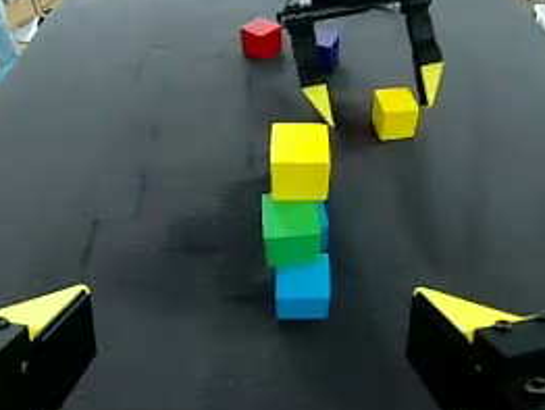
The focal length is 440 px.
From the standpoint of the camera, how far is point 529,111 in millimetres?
370

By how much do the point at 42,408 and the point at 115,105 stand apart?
0.37 m

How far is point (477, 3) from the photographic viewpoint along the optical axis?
50.8 centimetres

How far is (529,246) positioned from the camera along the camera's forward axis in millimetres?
282

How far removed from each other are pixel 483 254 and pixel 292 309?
141mm

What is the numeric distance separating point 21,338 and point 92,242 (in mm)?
245

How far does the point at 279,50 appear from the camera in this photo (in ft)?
1.44

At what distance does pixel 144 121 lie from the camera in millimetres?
382

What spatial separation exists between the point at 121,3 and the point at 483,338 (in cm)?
61.3

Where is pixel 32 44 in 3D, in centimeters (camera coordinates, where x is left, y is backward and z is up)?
(31.9, -48.8, 20.3)

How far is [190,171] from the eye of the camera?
34.1cm

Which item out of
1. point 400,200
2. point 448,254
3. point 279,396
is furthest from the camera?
point 400,200

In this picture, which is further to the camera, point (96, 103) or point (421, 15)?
point (96, 103)

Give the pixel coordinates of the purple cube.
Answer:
(327, 42)

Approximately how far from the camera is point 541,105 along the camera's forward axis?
0.38 meters

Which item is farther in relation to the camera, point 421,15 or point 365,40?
point 365,40

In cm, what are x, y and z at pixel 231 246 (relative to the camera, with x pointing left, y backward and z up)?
(2.7, -29.8, -2.9)

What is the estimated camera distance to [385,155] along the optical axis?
344 millimetres
